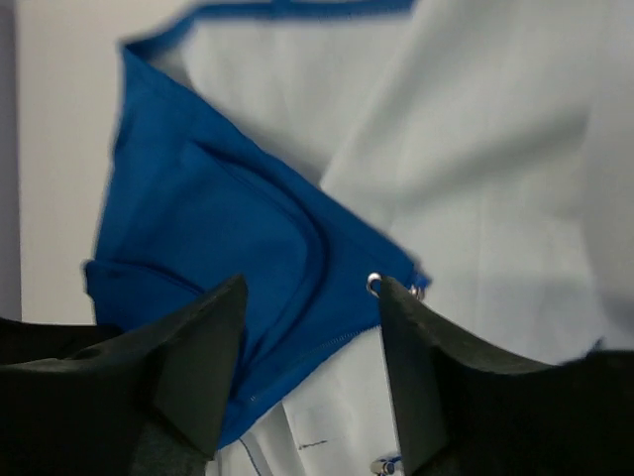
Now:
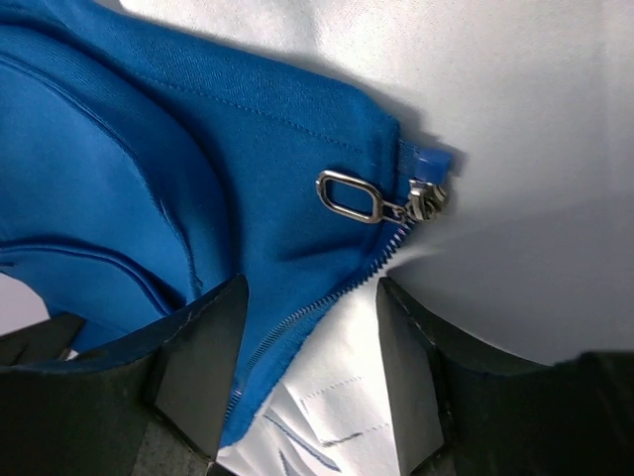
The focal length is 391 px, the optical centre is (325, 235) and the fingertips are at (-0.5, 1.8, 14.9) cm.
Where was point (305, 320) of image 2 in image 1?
[330, 349]
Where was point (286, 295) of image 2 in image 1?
[325, 332]
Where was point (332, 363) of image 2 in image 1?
[321, 389]
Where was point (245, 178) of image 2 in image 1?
[335, 268]
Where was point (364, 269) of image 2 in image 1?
[376, 320]
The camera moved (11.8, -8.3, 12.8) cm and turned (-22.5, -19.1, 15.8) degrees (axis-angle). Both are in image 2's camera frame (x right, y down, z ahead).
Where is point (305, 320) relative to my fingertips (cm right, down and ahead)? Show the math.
Match in image 1: (330, 349)
Lens distortion: small
With the camera's turn undone = (330, 349) rotated by (22.5, 19.1, -15.8) degrees = (475, 170)
Parallax in x = 475 − 305 = 170 px
Pixels from centre = 475 − 325 = 150 px
Depth = (focal length × move right − pixels from centre × move ahead) ÷ parallax = (391 × 11.8 − 150 × 12.8) ÷ 170 = (4613.8 − 1920) ÷ 170 = 2693.8 ÷ 170 = 15.8 cm
Right of the camera = (x − centre x) × depth ÷ focal length = (305 − 325) × 15.8 ÷ 391 = -0.8 cm
Down from the camera = (y − centre y) × depth ÷ focal length = (320 − 235) × 15.8 ÷ 391 = 3.4 cm
Offset = (right, down, depth) − fingertips = (-0.8, 3.4, 15.8) − (-0.5, 1.8, 14.9) = (-0.3, 1.6, 0.9) cm
Between the fingers? maybe
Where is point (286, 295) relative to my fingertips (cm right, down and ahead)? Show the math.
Match in image 1: (325, 332)
Lens distortion: small
With the camera's turn undone = (325, 332) rotated by (22.5, 19.1, -15.8) degrees = (466, 155)
Parallax in x = 466 − 286 = 180 px
Pixels from centre = 466 − 325 = 141 px
Depth = (focal length × move right − pixels from centre × move ahead) ÷ parallax = (391 × 11.8 − 141 × 12.8) ÷ 180 = (4613.8 − 1804.8) ÷ 180 = 2809 ÷ 180 = 15.6 cm
Right of the camera = (x − centre x) × depth ÷ focal length = (286 − 325) × 15.6 ÷ 391 = -1.6 cm
Down from the camera = (y − centre y) × depth ÷ focal length = (295 − 235) × 15.6 ÷ 391 = 2.4 cm
Offset = (right, down, depth) − fingertips = (-1.6, 2.4, 15.6) − (-0.5, 1.8, 14.9) = (-1.1, 0.6, 0.7) cm
Between the fingers? yes
